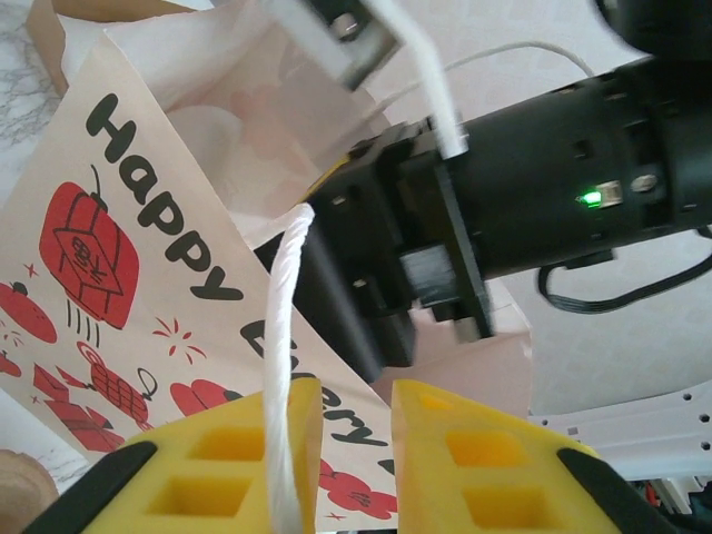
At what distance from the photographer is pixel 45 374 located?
0.781 feet

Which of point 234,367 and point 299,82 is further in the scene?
point 299,82

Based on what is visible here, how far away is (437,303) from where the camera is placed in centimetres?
12.8

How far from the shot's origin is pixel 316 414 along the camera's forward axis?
0.288ft

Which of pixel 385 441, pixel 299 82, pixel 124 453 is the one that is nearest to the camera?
pixel 124 453

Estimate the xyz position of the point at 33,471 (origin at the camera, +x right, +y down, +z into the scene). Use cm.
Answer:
(-16.7, 10.7, 22.4)

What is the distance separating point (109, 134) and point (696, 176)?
0.163m

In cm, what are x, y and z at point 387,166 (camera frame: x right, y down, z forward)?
(0.9, -2.8, 12.4)

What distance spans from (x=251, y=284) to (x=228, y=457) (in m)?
0.066

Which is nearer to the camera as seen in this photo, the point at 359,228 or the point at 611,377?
the point at 359,228

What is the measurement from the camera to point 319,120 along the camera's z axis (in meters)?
0.222

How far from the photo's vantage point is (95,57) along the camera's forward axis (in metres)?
0.114

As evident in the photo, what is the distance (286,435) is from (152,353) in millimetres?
132

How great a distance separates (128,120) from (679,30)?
0.455 feet

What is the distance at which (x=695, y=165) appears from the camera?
0.114 meters

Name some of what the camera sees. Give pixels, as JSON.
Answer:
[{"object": "white twisted cord handle", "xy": [284, 334]}]

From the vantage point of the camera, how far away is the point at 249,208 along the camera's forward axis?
0.860 feet

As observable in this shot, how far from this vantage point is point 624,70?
124 millimetres
